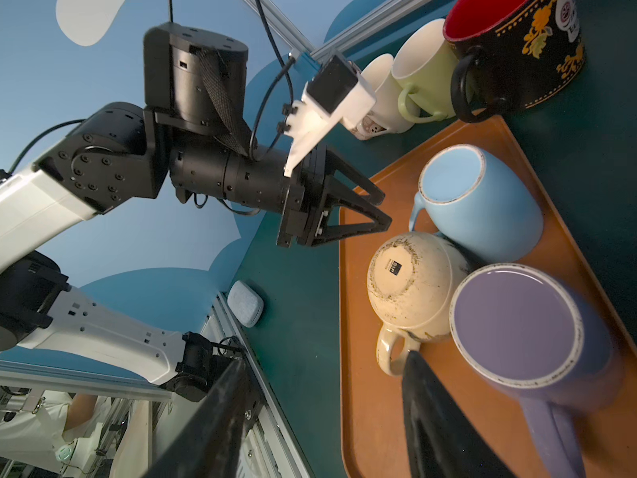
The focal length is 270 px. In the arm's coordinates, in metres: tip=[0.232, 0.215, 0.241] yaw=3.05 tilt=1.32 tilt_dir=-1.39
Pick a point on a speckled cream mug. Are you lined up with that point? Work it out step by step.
Speckled cream mug: pixel (418, 269)
Going straight down, the gripper lands at: (520, 428)
Offset right in the picture ≈ -0.005 m
Offset up in the picture ≈ 0.101 m
Picture right, in the arm's axes = (cos(yaw), sin(yaw)) = (cos(3.05), sin(3.05)) = (-0.996, 0.091)
Picture up, in the arm's axes = (-sin(yaw), cos(yaw)) = (-0.091, -0.996)
Move = offset right × picture right + offset up × picture up = -0.005 × (-0.996, 0.091) + 0.101 × (-0.091, -0.996) = (-0.004, -0.101) m
New position = tip + move = (0.232, 0.215) + (-0.004, -0.101) = (0.228, 0.114) m
Distance to move = √((-0.004)² + (-0.101)²) = 0.101 m
Lined up (within 0.02 m)? 0.101 ≥ 0.02, so no
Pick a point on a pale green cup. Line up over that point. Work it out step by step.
Pale green cup: pixel (426, 78)
Going straight down, the gripper lands at: (520, 428)
Offset right in the picture ≈ 0.078 m (measured in the arm's xy plane; from this camera angle, the point appears left of the landing spot)
Offset up in the picture ≈ 0.331 m
Picture right, in the arm's axes = (cos(yaw), sin(yaw)) = (cos(3.05), sin(3.05)) = (-0.996, 0.091)
Picture up, in the arm's axes = (-sin(yaw), cos(yaw)) = (-0.091, -0.996)
Move = offset right × picture right + offset up × picture up = 0.078 × (-0.996, 0.091) + 0.331 × (-0.091, -0.996) = (-0.108, -0.323) m
New position = tip + move = (0.232, 0.215) + (-0.108, -0.323) = (0.124, -0.108) m
Distance to move = √((-0.108)² + (-0.323)²) = 0.341 m
Lined up already (within 0.02 m)? 0.341 ≥ 0.02, so no
